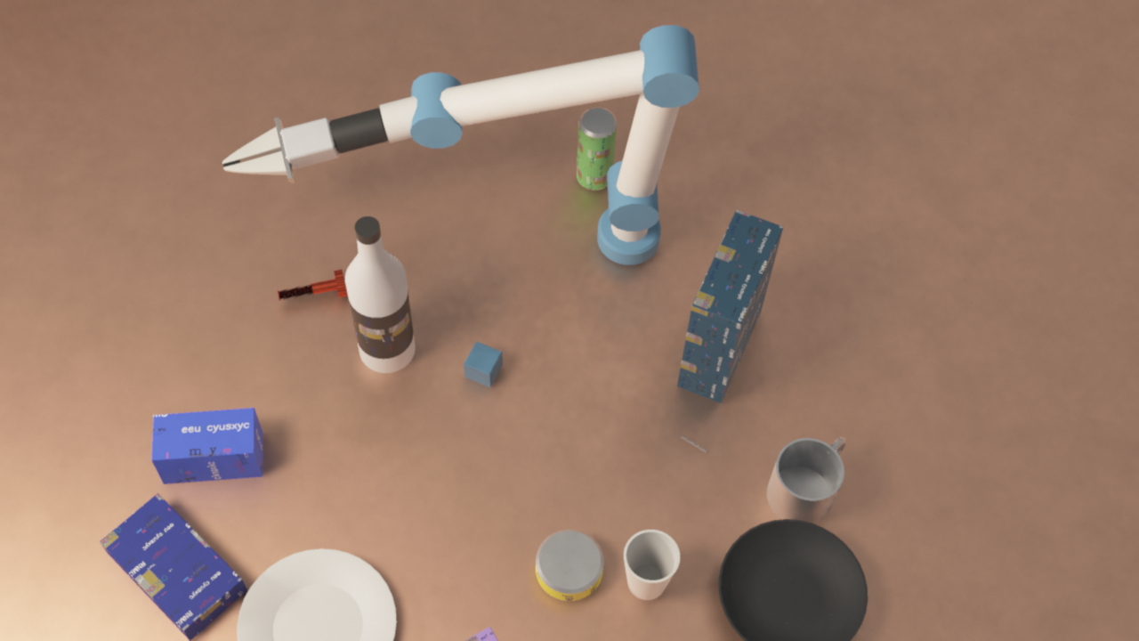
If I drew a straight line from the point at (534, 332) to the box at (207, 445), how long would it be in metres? 0.47 metres.
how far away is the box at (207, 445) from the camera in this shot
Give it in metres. 1.91 metres.
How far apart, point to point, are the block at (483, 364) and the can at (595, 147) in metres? 0.35 metres.
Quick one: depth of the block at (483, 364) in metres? 2.02 metres.
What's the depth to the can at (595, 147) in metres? 2.11 metres.
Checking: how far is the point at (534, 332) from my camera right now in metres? 2.09 metres.
